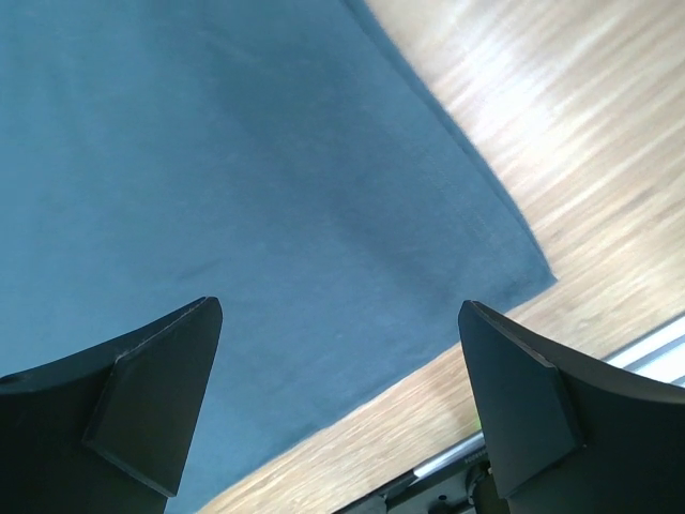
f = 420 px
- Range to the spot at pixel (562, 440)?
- 3.1 in
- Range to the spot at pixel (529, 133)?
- 8.3 in
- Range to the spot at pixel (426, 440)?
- 12.1 in
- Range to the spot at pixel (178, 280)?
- 10.2 in
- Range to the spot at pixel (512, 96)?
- 8.0 in
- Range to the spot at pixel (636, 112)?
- 8.0 in
